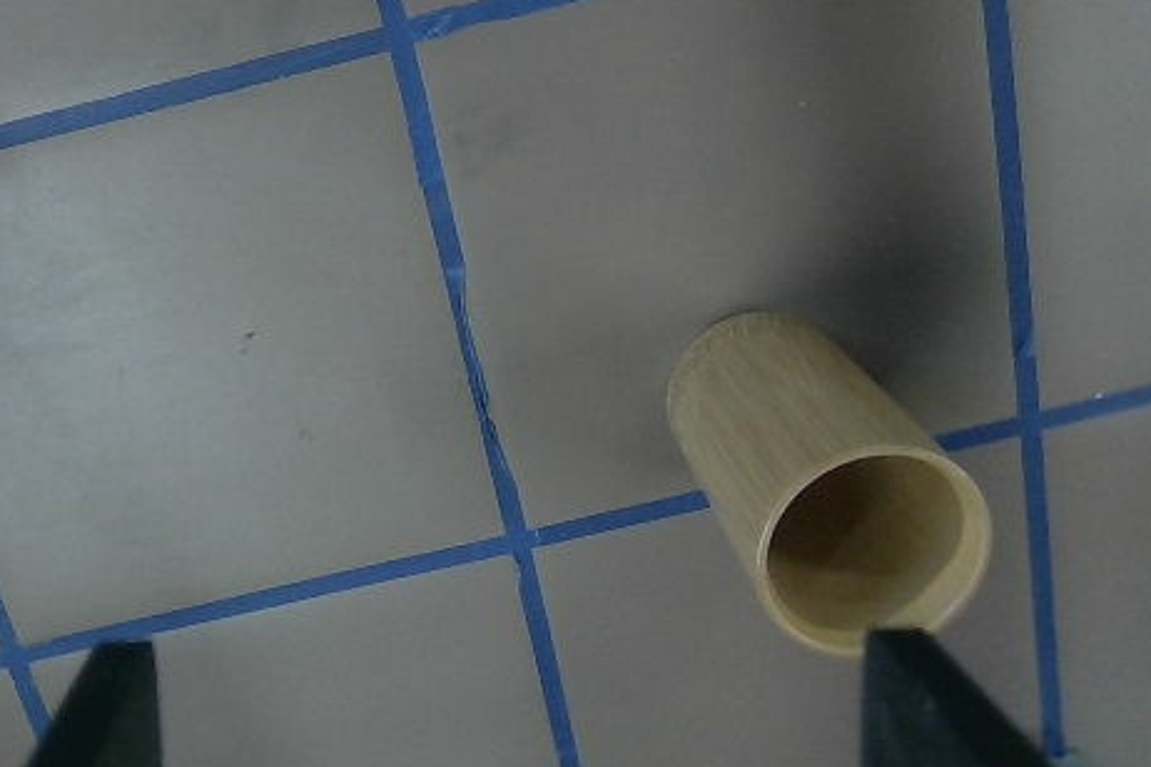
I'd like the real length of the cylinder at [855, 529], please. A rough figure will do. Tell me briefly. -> 15 cm end to end.
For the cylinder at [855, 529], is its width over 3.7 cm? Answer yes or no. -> Yes
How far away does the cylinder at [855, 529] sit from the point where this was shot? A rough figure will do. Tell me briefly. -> It's about 47 cm away.
